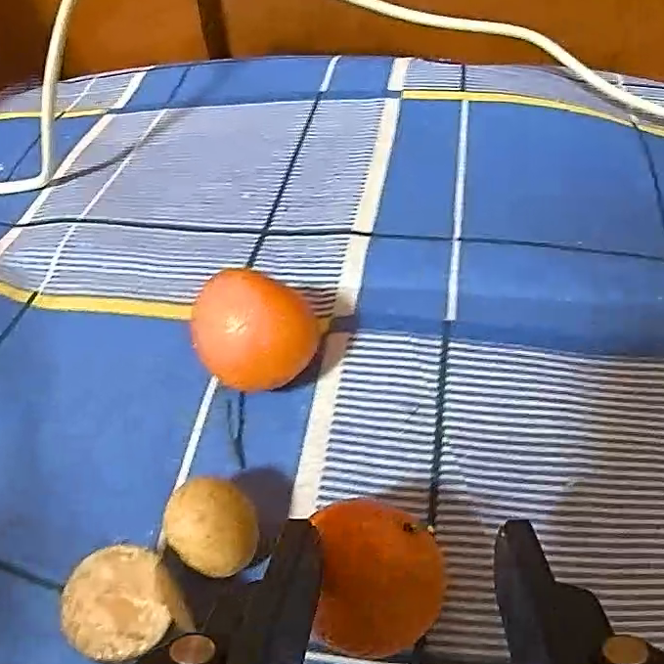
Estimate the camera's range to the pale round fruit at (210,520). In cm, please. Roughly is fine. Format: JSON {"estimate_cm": 15}
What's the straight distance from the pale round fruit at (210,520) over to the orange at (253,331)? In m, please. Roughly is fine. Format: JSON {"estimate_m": 0.06}
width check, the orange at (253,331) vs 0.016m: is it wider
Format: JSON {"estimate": true}
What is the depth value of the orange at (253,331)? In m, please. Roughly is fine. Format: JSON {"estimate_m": 0.17}
